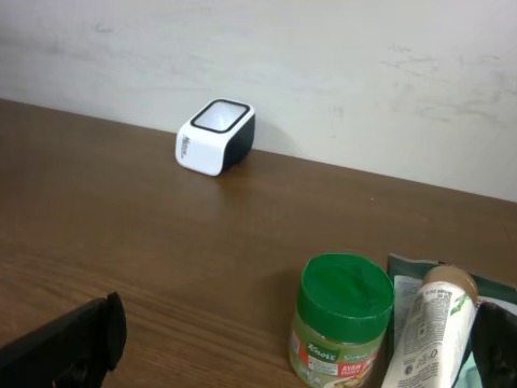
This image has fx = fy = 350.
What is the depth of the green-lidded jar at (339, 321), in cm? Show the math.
Actual size ~ 6.0 cm
Edges: (295, 313), (384, 330)
Size in the image = sqrt((384 - 295)**2 + (330 - 313)**2) = 91 px
Depth = focal length * actual size / size in the image = 350 * 6.0 / 91 = 23.1 cm
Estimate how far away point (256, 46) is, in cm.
58.7
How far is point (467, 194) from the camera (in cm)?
59.0
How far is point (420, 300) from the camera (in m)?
0.29
